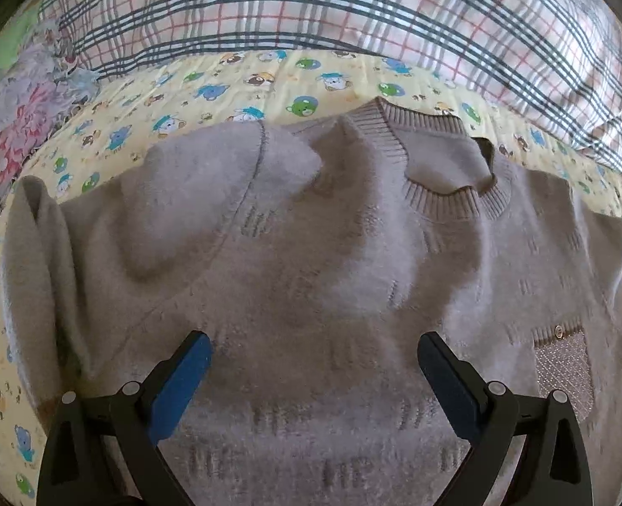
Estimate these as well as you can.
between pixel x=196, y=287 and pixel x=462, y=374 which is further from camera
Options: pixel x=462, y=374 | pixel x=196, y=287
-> pixel x=196, y=287
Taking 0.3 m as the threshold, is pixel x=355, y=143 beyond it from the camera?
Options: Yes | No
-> No
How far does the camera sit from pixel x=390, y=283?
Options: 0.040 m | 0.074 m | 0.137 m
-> 0.137 m
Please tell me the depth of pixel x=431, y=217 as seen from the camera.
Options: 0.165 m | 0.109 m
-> 0.165 m
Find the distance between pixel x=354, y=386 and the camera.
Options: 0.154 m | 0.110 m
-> 0.110 m
